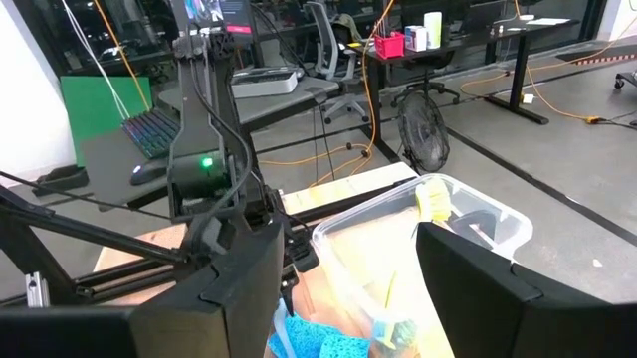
### Depth estimate for the office chair at 328,50, please.
1. 45 centimetres 2. 304 centimetres 3. 85 centimetres 4. 161 centimetres
2

### Depth estimate for the floor fan at 423,140, please.
1. 107 centimetres 2. 208 centimetres
2

### Depth estimate for the spot at 329,25, please.
1. 597 centimetres 2. 2491 centimetres 3. 1220 centimetres 4. 292 centimetres
4

